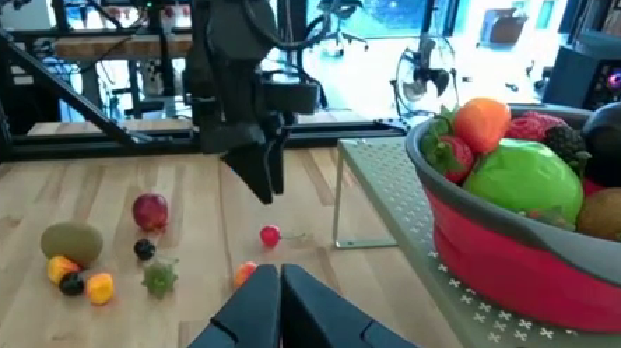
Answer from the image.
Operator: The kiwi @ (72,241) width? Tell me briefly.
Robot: Looks like 3.9cm.
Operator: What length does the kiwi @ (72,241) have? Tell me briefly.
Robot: Roughly 6.8cm.
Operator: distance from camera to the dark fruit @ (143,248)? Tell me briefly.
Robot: Estimated at 53.2cm.
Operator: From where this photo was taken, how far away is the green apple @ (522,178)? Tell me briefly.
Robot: That's 25.5cm.
